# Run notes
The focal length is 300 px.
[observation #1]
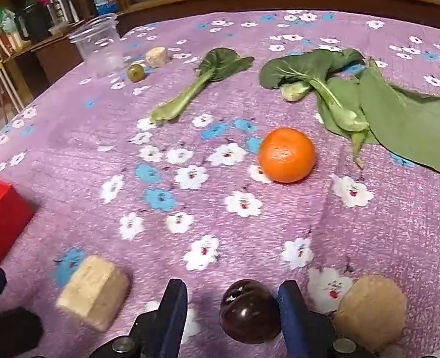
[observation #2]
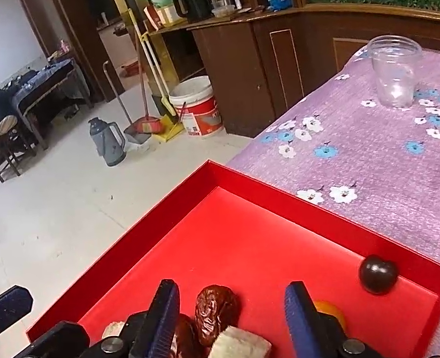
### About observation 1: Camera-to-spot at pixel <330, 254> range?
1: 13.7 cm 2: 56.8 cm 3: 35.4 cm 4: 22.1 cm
1: 13.7 cm

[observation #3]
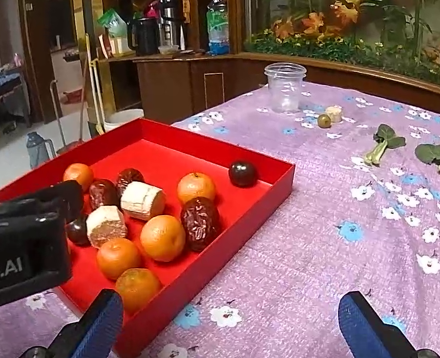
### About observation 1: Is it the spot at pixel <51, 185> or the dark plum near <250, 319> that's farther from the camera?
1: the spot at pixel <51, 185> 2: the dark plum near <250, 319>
1: the spot at pixel <51, 185>

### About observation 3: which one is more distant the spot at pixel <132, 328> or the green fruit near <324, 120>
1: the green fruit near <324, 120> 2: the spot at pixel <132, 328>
1: the green fruit near <324, 120>

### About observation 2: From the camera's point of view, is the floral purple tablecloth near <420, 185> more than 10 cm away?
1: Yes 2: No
1: Yes

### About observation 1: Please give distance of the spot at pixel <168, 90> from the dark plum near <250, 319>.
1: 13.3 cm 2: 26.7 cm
2: 26.7 cm

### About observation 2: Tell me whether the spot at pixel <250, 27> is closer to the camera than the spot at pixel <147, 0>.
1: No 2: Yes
2: Yes

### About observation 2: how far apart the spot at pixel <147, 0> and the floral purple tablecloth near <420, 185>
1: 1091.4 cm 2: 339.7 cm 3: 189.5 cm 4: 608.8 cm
3: 189.5 cm

